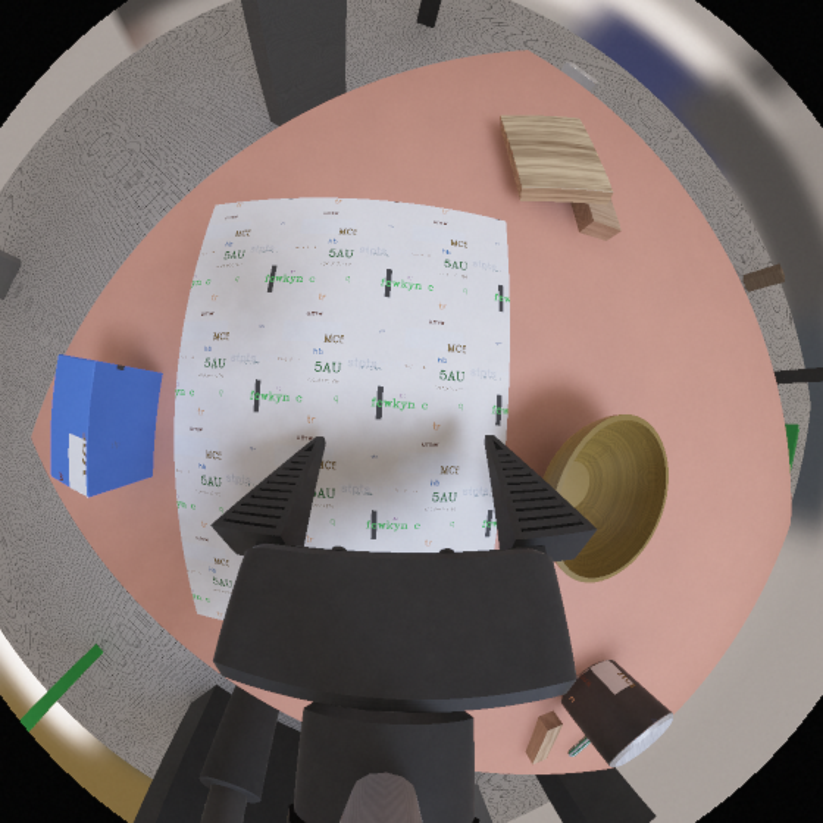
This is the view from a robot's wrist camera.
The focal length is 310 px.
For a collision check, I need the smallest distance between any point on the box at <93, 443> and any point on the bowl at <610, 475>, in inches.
9 in
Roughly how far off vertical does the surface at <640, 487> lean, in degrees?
26°
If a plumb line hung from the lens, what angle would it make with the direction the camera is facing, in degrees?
8°
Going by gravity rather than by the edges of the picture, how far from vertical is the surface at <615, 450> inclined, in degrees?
37°
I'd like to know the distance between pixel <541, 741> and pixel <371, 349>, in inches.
17 in
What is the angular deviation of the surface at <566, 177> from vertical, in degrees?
68°
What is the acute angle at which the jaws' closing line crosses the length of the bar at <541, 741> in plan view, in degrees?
87°
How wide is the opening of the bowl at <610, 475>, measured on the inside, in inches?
4 in
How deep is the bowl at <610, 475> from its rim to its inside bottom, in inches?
2 in
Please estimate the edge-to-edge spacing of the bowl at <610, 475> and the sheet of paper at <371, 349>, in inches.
1 in
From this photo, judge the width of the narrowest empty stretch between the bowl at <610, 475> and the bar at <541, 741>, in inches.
9 in
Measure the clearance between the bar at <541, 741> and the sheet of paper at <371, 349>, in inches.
7 in
